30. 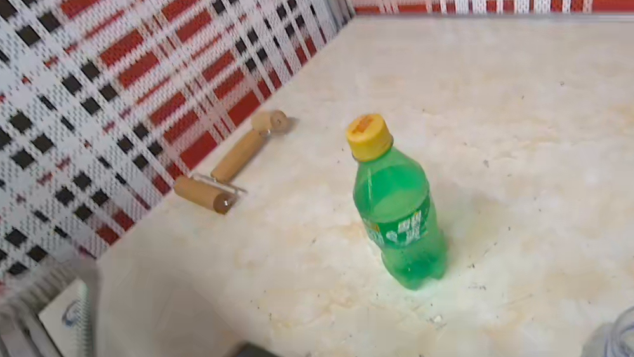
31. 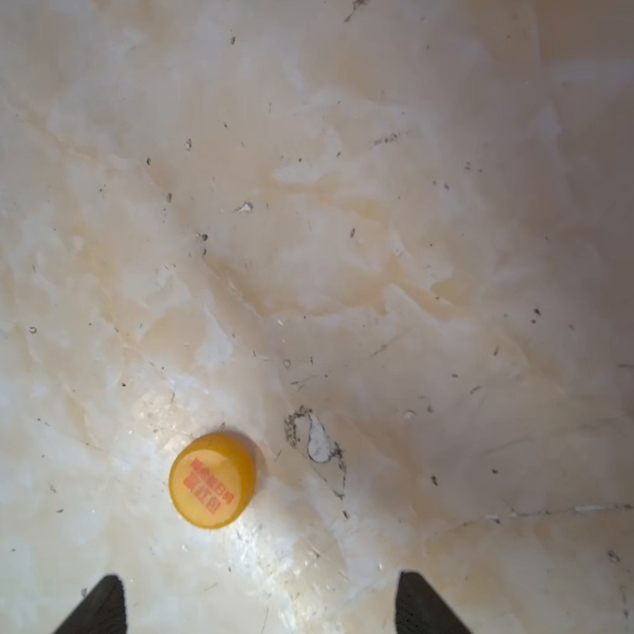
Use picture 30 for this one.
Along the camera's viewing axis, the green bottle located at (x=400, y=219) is 329 millimetres out.
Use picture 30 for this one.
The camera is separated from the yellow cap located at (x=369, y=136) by 299 millimetres.
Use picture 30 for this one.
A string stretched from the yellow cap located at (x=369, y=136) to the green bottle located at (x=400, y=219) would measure 65 millimetres.
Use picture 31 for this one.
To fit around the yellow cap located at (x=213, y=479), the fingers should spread 32 millimetres.
